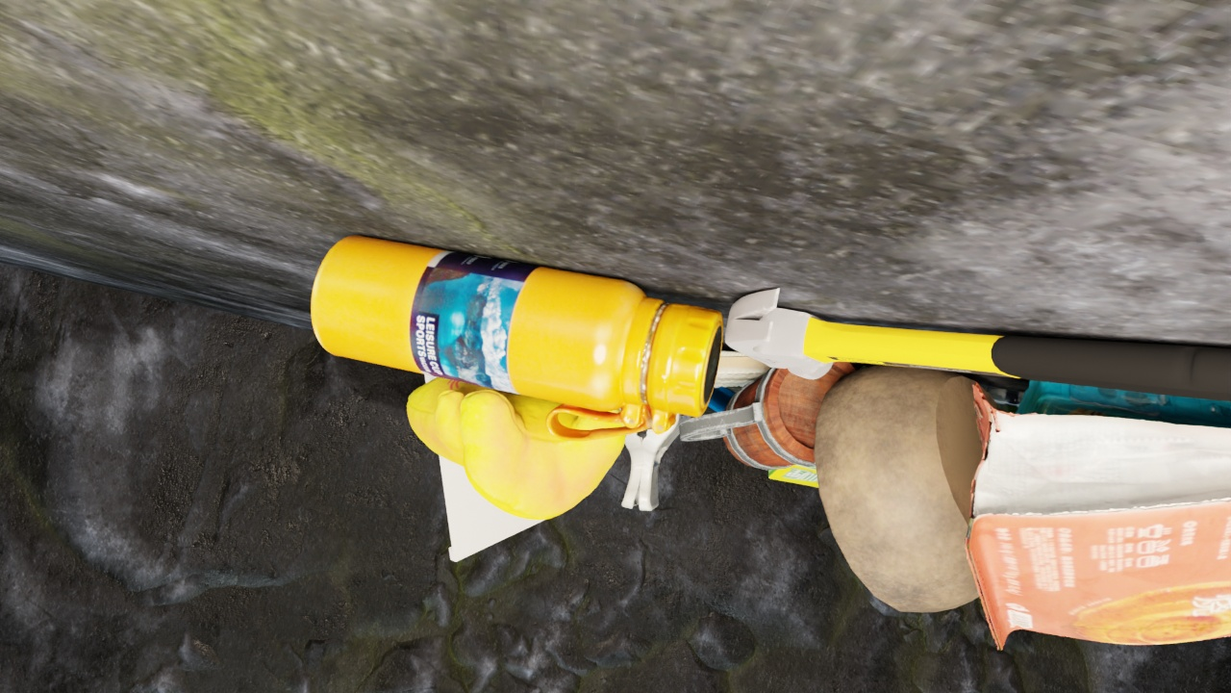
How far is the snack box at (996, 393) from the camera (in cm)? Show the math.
Edge pixels: (779, 481), (1018, 390)
Actual size ≈ 21.0 cm
Size in the image = √((1018 − 779)² + (481 − 390)²) = 256 px
Focal length ≈ 880 px
Depth = focal length × actual size ÷ size in the image = 880 × 21.0 ÷ 256 = 72.2 cm
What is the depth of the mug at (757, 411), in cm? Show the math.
Edge pixels: (680, 438), (854, 367)
Actual size ≈ 14.0 cm
Size in the image = √((854 − 680)² + (438 − 367)²) = 188 px
Depth = focal length × actual size ÷ size in the image = 880 × 14.0 ÷ 188 = 65.5 cm
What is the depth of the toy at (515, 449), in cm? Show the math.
Edge pixels: (406, 403), (598, 485)
Actual size ≈ 15.2 cm
Size in the image = √((598 − 406)² + (485 − 403)²) = 209 px
Depth = focal length × actual size ÷ size in the image = 880 × 15.2 ÷ 209 = 64.0 cm
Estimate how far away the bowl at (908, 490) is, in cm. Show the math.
Edge pixels: (900, 368), (900, 611)
Actual size ≈ 15.6 cm
Size in the image = 611 − 368 = 243 px
Depth = focal length × actual size ÷ size in the image = 880 × 15.6 ÷ 243 = 56.5 cm
